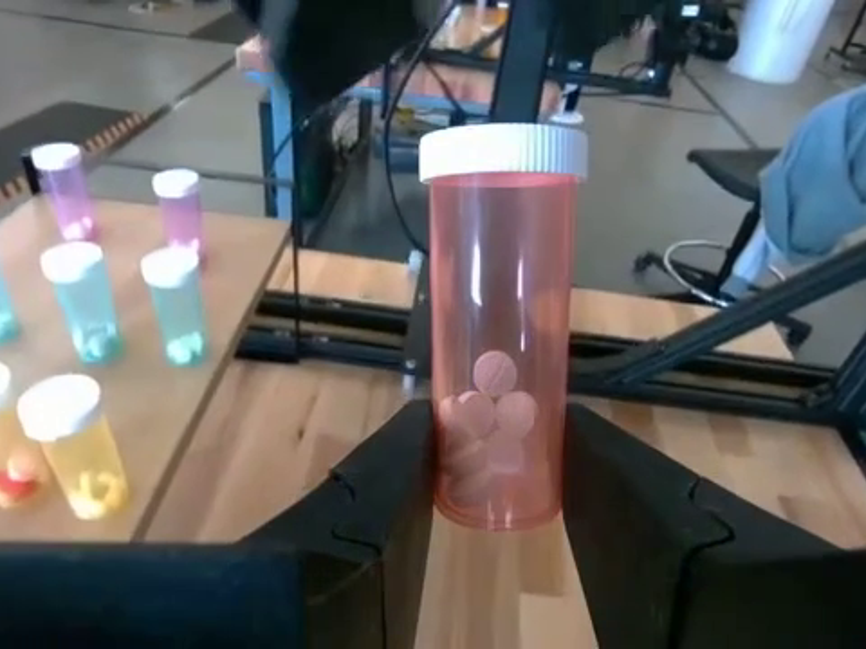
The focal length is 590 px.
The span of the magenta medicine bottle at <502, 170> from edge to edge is 2 cm.
